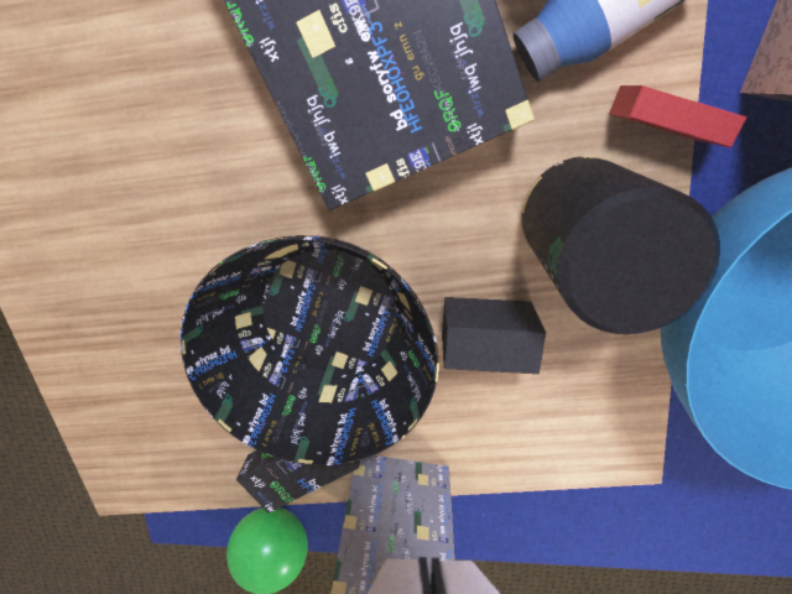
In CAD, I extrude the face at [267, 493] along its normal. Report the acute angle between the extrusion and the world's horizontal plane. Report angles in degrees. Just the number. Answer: 90
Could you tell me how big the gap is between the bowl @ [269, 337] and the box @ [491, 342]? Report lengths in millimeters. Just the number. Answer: 11
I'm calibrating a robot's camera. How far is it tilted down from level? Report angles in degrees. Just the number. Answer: 67
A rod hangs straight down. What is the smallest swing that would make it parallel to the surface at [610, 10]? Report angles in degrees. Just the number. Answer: 83
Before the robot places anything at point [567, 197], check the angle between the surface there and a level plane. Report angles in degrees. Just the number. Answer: 90
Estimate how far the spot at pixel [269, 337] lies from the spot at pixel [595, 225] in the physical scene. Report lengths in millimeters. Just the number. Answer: 246
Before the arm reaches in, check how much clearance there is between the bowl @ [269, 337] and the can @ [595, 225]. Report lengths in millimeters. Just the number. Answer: 70
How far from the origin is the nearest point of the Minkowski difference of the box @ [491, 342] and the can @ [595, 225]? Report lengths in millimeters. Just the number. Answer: 32
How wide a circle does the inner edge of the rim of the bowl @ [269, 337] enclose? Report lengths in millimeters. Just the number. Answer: 155
